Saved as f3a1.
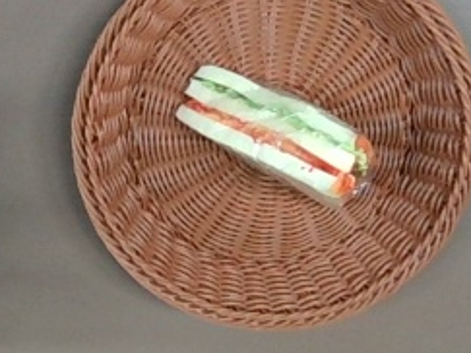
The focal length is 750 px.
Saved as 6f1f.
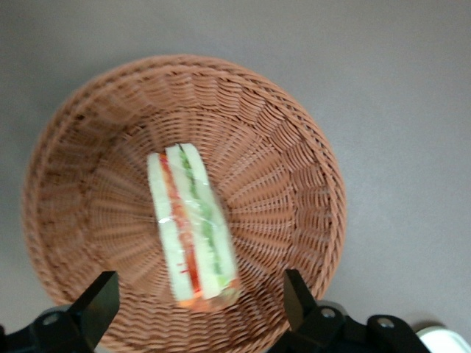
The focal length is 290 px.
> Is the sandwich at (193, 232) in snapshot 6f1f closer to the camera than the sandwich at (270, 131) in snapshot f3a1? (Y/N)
Y
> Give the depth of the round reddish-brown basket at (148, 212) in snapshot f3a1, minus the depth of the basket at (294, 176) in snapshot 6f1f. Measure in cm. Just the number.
30.6
